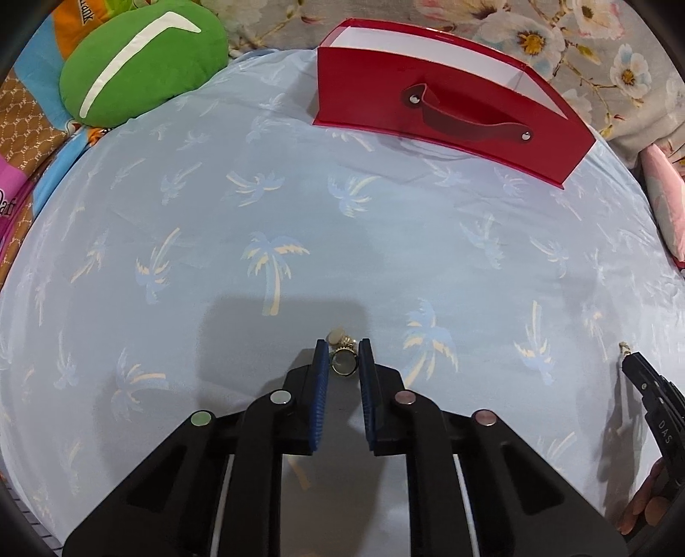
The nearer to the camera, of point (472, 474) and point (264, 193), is point (472, 474).
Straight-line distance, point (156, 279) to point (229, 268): 56 mm.
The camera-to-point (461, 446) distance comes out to 62 mm.
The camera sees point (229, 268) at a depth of 152 mm.
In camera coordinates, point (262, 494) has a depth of 41 mm.
